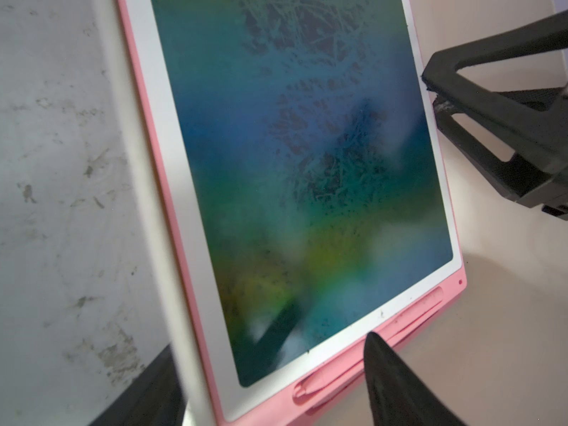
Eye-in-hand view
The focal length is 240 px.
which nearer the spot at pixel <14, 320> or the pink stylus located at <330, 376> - The spot at pixel <14, 320>.
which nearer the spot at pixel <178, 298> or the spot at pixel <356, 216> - The spot at pixel <178, 298>.
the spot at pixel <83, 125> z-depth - 96 millimeters.
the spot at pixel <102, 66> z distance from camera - 99 millimeters.
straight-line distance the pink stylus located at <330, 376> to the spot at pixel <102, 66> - 161 millimeters.
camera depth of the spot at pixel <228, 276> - 92 millimeters.
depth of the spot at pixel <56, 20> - 94 millimeters.
